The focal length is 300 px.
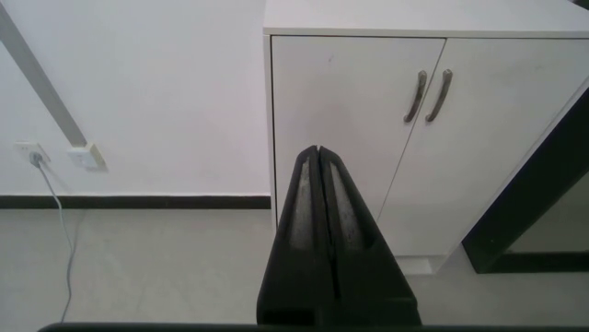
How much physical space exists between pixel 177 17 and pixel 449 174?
686 mm

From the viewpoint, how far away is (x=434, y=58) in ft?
1.445

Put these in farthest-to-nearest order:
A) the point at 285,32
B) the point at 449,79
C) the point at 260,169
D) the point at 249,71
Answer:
the point at 260,169, the point at 249,71, the point at 449,79, the point at 285,32

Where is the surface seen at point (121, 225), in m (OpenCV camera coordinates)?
(-0.624, 0.204, 1.091)

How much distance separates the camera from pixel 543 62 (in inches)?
17.90

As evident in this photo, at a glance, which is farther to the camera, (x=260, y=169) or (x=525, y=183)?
(x=260, y=169)

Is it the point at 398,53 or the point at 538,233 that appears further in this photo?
the point at 538,233

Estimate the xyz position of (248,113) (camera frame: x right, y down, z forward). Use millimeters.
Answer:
(-124, -156, 846)

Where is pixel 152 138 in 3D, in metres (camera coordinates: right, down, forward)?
(-0.425, -0.092, 0.906)

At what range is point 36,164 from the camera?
962mm

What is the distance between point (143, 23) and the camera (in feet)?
2.194

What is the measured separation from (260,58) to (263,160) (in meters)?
0.355

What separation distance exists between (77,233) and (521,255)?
151.7 centimetres

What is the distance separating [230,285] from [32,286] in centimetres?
63.1

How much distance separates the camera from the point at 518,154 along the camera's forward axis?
23.51 inches

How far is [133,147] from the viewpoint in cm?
92.6

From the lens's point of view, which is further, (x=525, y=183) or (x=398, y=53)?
(x=525, y=183)

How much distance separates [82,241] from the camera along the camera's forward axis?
1.050 m

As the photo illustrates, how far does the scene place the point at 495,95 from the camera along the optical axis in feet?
1.619

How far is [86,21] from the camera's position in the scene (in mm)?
664

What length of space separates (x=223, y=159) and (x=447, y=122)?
671 mm

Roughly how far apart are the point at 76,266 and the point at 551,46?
4.376ft

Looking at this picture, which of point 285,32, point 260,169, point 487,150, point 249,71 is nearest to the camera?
point 285,32
